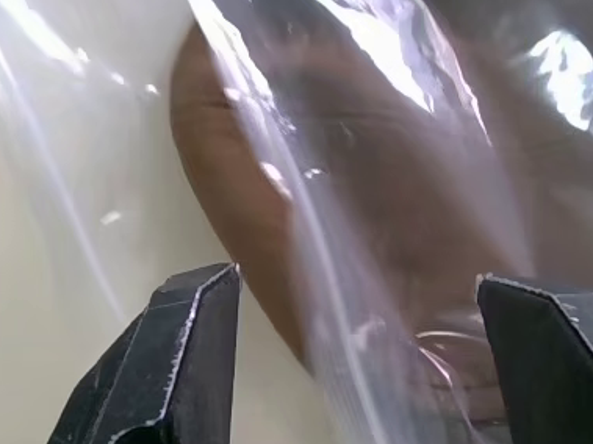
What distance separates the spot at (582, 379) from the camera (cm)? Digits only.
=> 6.9
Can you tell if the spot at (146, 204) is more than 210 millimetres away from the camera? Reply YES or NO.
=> NO.
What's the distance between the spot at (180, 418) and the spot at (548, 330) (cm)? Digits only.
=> 4.6
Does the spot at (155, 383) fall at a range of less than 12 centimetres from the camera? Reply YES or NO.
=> YES.
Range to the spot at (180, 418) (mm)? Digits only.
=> 65
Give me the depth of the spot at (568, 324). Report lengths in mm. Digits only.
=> 72
